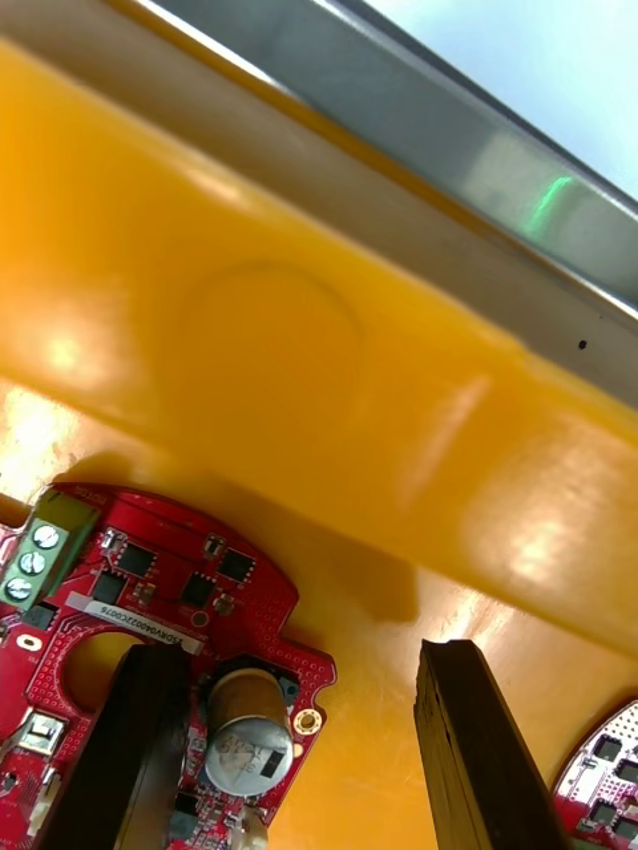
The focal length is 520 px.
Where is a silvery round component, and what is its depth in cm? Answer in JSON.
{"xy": [249, 731], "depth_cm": 9.6}
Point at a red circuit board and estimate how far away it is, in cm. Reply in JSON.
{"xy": [253, 615], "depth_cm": 10.8}
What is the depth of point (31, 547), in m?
0.09
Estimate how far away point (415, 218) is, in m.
0.09
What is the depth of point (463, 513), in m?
0.11
